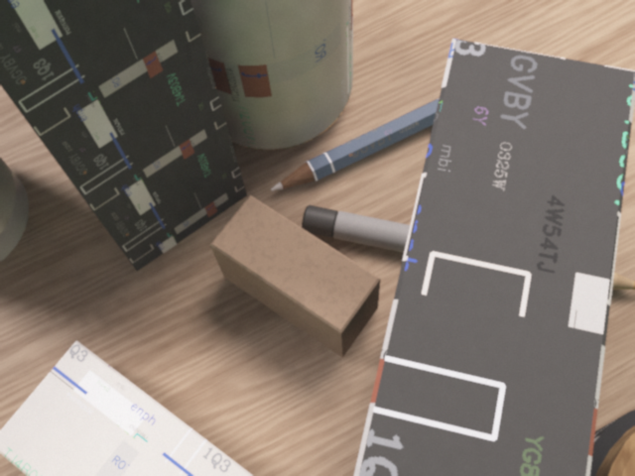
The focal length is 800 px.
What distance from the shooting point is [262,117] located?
32.6cm

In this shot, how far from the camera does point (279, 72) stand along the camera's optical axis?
0.299 meters

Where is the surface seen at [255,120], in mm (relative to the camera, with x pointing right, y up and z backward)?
(-26, 48, -329)

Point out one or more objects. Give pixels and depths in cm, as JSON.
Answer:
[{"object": "box", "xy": [297, 275], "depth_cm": 29.3}]

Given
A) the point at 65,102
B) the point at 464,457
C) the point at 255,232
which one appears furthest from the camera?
the point at 255,232

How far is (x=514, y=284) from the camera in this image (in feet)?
0.456

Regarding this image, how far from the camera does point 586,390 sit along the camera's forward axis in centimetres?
13.1

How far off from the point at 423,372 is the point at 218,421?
0.632 feet

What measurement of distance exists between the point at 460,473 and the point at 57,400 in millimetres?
194

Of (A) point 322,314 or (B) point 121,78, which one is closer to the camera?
(B) point 121,78

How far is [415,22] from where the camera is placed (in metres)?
0.379

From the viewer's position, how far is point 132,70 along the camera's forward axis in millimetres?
236

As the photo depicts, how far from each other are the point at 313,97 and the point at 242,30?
0.057 m

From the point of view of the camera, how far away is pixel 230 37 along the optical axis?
27.8 cm

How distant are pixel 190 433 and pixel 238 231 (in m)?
0.076

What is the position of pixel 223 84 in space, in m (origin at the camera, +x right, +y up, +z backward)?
(-0.036, 0.059, -0.309)

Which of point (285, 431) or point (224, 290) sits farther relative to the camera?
point (224, 290)

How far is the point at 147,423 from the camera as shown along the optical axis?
278mm
